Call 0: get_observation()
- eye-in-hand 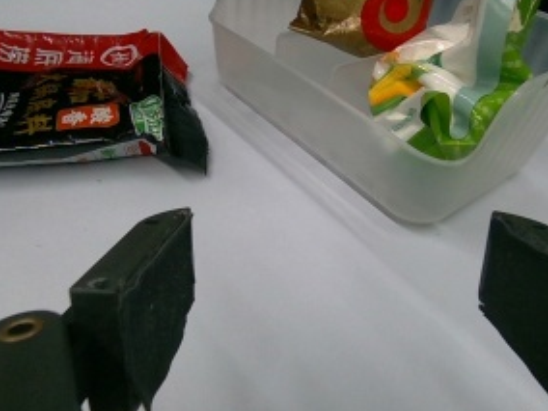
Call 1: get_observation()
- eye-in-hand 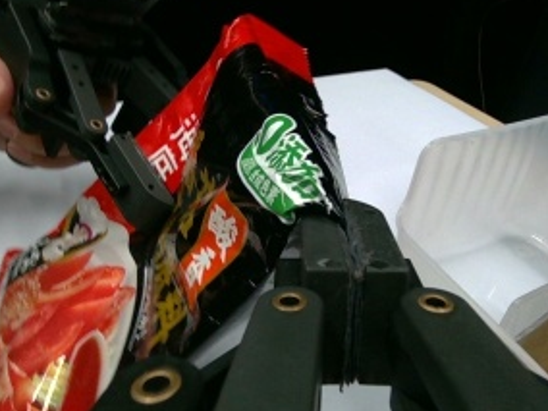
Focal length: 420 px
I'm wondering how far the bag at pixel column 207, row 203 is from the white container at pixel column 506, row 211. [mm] Roughly 233 mm
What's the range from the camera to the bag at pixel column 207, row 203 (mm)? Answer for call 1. Roughly 141 mm
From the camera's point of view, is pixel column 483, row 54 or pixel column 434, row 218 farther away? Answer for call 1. Pixel column 483, row 54
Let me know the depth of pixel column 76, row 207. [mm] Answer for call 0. Roughly 225 mm
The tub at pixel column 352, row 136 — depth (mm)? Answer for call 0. Roughly 228 mm
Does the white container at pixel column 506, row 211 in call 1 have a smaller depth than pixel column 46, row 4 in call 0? Yes
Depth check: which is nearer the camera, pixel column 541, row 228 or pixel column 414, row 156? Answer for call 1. Pixel column 541, row 228
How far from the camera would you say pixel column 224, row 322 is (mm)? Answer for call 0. Roughly 180 mm
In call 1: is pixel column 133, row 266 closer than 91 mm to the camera No
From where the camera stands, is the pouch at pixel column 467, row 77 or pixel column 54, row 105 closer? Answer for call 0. The pouch at pixel column 467, row 77
